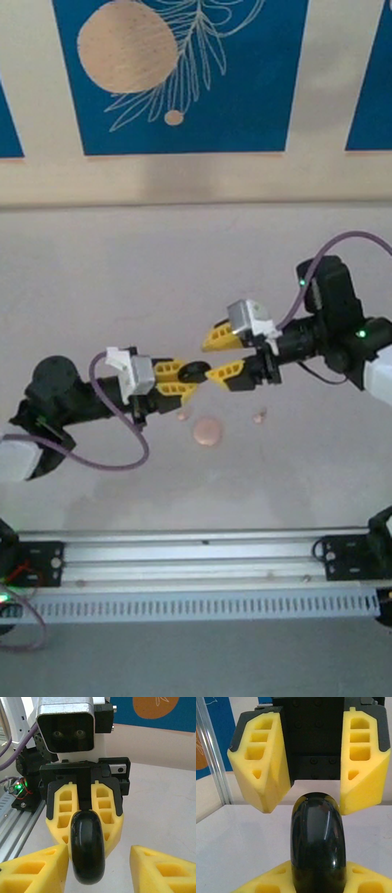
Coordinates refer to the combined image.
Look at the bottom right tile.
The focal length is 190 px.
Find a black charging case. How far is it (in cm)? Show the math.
Pixel: (318, 856)
Edge pixels: (290, 853), (345, 850)
Apparent size = √((345 - 290)² + (853 - 850)²) = 55 px
True size ≈ 1.9 cm
Depth = focal length × true size / apparent size = 190 × 1.9 / 55 = 6.6 cm
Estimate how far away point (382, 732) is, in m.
0.103
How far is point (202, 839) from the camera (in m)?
0.551
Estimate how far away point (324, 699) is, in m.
0.129
